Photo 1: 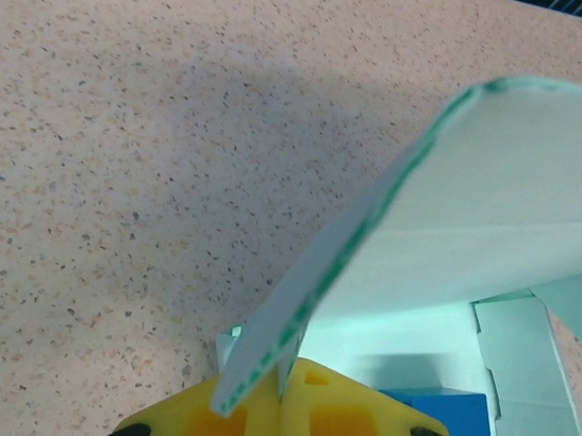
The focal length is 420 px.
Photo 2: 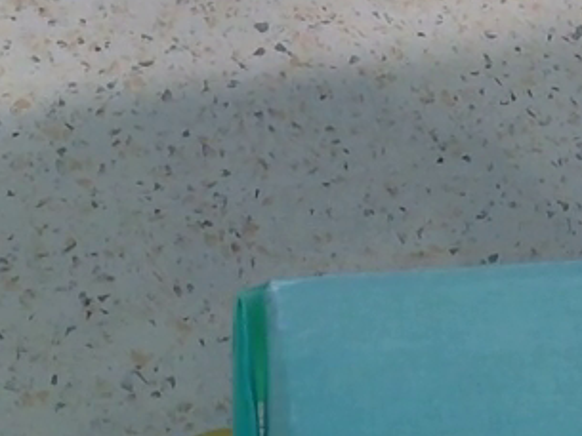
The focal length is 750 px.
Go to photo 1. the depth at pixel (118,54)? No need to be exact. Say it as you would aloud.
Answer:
ten inches
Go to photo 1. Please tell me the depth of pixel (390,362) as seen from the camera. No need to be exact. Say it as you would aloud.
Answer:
nine inches
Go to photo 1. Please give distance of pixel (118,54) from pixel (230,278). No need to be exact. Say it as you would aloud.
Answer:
six inches
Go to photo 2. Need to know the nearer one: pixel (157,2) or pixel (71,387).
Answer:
pixel (71,387)
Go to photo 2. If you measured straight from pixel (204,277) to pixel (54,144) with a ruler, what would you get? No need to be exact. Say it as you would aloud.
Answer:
two inches
